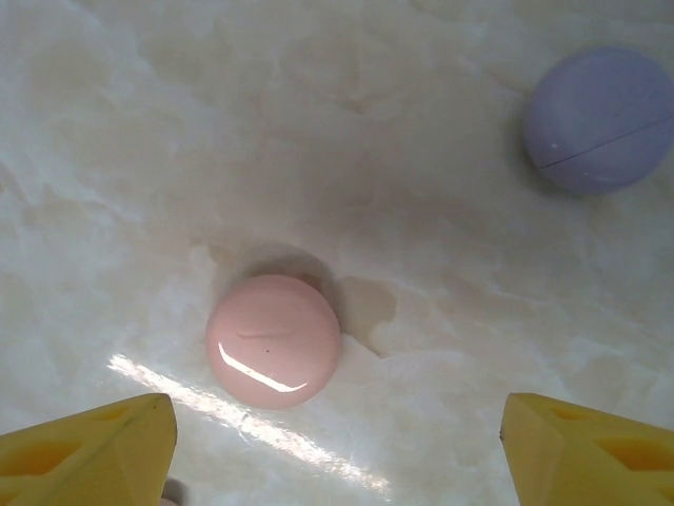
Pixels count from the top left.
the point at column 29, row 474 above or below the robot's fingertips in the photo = below
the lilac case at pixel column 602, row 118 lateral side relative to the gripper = right
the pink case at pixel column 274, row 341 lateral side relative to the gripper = left
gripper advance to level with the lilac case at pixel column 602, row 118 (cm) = 7
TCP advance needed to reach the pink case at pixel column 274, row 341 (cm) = 5
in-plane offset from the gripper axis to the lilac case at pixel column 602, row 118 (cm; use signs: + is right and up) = [9, 5]
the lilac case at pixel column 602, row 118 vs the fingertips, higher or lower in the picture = higher
